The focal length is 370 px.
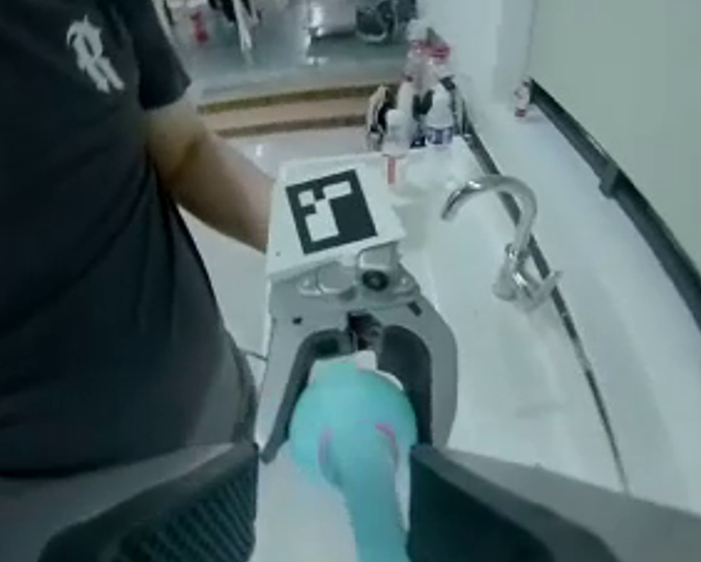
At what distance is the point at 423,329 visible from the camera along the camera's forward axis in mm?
233

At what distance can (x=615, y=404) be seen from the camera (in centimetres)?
102.5

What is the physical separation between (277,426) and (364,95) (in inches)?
120.28

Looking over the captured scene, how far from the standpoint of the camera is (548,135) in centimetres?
188.0

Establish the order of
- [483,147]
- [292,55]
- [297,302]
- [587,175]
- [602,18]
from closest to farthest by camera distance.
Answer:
[297,302] → [602,18] → [587,175] → [483,147] → [292,55]

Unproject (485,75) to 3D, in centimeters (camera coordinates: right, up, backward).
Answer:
(87.8, 129.1, -215.0)

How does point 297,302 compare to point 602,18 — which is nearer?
point 297,302

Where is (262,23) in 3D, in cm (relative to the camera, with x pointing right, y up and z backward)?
(-109.4, 330.4, -414.1)

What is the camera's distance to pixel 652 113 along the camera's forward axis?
44.40 inches

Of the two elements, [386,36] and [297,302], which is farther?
[386,36]

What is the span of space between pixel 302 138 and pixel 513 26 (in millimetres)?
1624

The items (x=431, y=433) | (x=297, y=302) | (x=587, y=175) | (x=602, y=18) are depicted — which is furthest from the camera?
(x=587, y=175)

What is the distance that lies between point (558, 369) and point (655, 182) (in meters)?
1.122

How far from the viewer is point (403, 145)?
87.9 cm

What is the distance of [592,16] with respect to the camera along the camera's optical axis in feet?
4.274

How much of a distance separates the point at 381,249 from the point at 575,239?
1504mm

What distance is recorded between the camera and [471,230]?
0.835 meters

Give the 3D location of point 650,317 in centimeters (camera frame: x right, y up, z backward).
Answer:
(106.5, -13.7, -115.9)

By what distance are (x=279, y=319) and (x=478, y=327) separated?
537mm

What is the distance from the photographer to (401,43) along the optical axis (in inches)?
130.11

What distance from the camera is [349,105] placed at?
2771mm

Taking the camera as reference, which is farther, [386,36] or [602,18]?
[386,36]

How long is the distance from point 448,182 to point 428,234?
0.167 m
